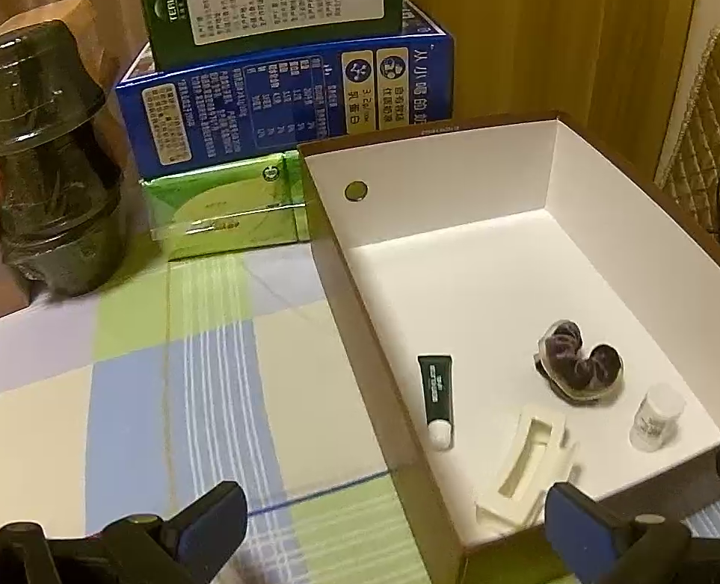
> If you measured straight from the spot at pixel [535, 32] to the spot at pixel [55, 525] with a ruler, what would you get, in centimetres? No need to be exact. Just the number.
78
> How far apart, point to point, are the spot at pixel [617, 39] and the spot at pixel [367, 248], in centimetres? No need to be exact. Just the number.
55
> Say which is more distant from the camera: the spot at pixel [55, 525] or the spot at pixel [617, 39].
spot at pixel [617, 39]
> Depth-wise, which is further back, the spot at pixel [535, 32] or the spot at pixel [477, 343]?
spot at pixel [535, 32]
